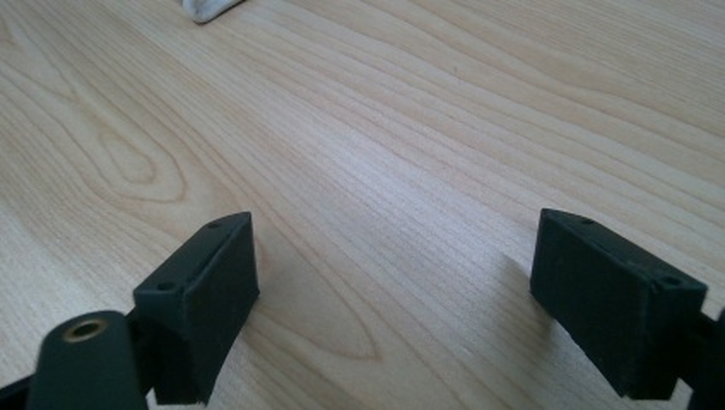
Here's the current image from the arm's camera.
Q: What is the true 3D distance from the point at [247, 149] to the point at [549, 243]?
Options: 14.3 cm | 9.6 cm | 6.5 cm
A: 9.6 cm
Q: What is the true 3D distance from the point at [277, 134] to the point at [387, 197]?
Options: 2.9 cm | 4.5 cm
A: 4.5 cm
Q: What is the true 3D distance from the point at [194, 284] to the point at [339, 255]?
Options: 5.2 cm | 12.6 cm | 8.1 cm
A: 5.2 cm
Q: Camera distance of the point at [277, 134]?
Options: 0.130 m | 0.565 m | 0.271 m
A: 0.130 m
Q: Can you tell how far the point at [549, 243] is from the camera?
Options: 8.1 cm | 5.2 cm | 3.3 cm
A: 8.1 cm
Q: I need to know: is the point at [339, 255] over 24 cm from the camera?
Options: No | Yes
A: No
